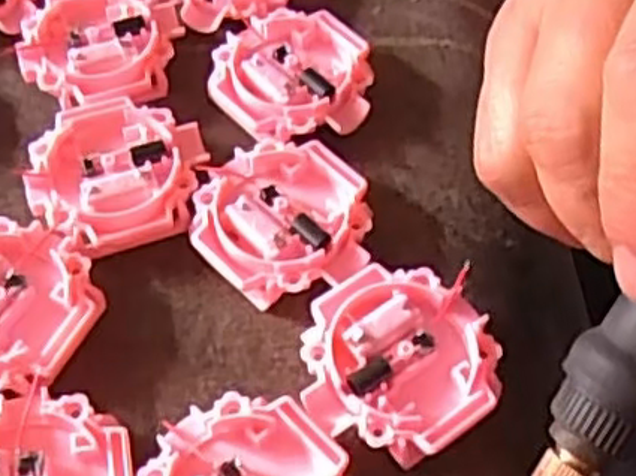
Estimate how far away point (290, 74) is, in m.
0.308
